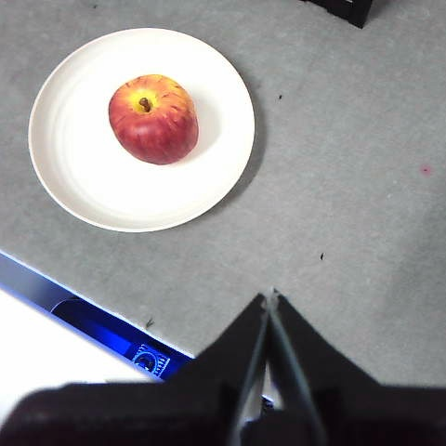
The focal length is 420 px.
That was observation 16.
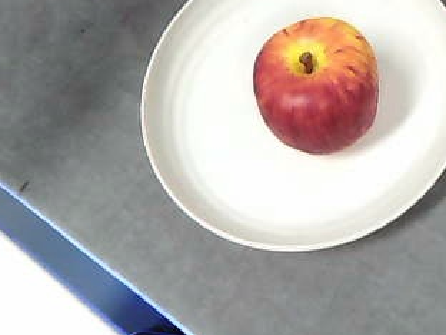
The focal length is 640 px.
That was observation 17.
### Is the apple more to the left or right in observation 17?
Right.

